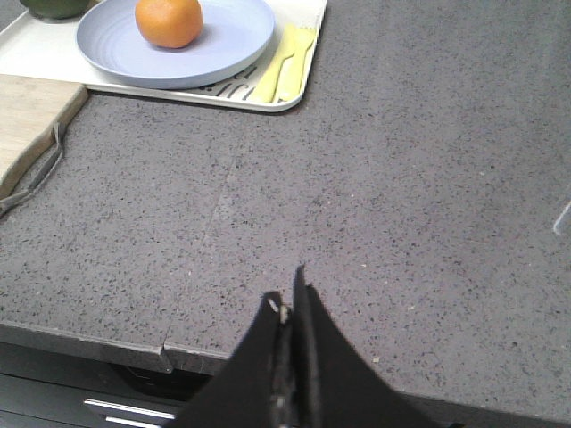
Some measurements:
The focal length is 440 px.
Pixel (x=55, y=185) has a depth from the camera of 38.8 cm.
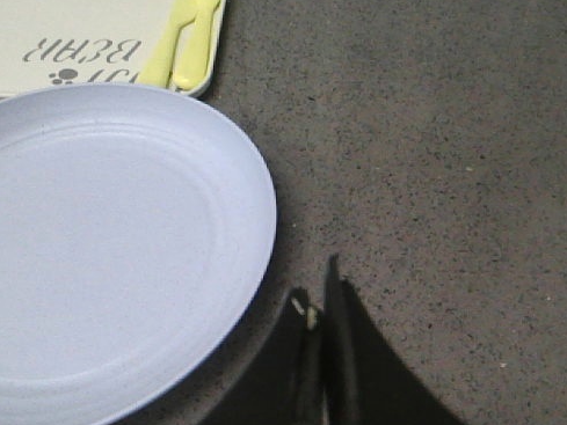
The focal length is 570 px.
Pixel (x=91, y=346) has a depth from the camera of 29.4 cm.
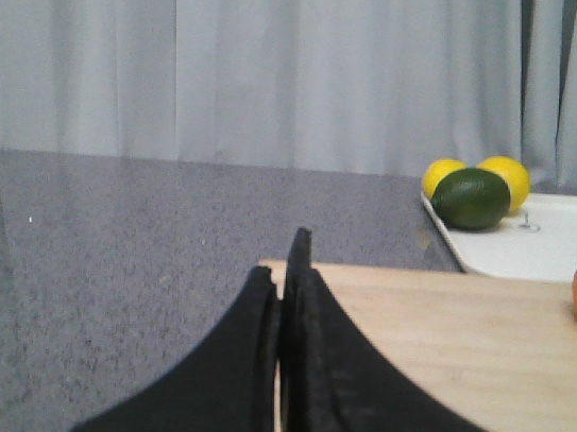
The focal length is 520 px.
Pixel (x=318, y=323) has a depth from the camera of 9.0 cm.
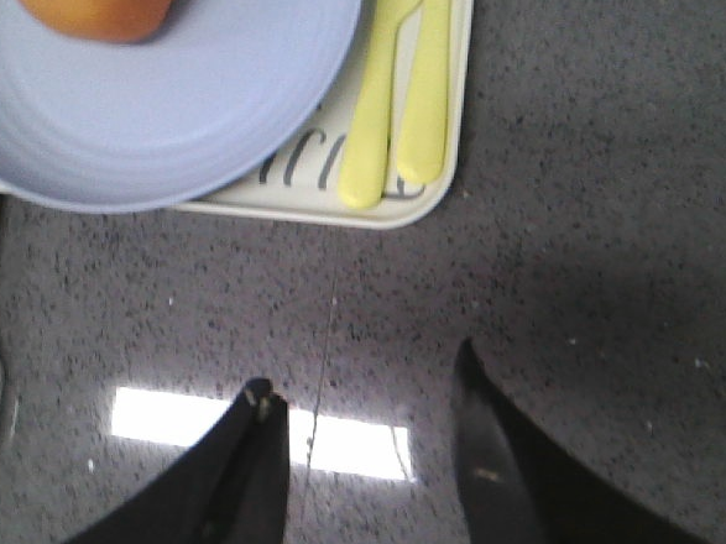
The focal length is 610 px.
Pixel (x=528, y=534) has a depth from the camera of 7.1 cm.
